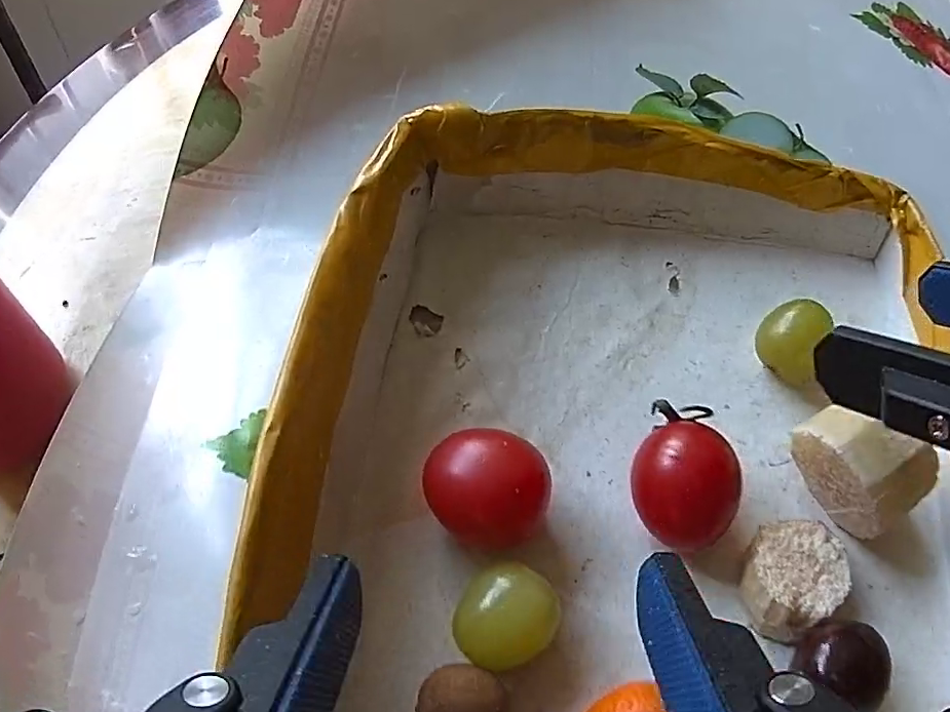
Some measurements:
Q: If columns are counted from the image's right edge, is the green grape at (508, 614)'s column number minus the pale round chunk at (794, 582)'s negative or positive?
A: Positive
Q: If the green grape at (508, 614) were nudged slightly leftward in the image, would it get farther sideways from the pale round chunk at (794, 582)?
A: Yes
